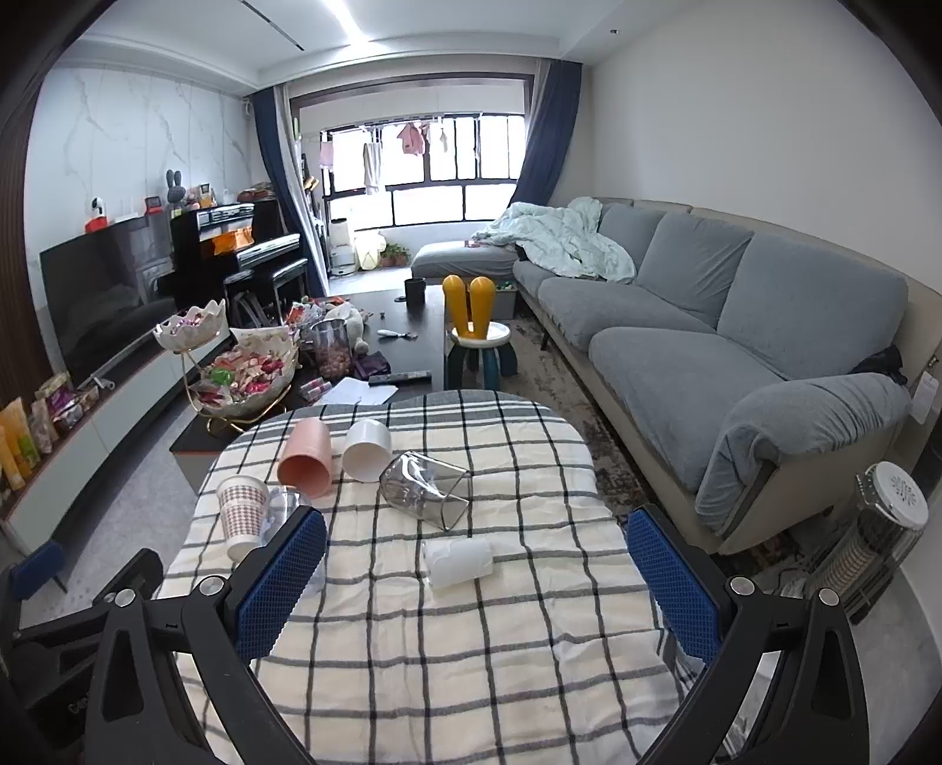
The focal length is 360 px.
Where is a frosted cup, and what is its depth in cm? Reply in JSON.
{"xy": [368, 450], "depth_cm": 44.0}
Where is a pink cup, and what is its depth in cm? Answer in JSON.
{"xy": [305, 461], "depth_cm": 43.1}
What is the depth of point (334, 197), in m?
3.92
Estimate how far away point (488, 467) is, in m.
0.49
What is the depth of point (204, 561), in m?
0.33
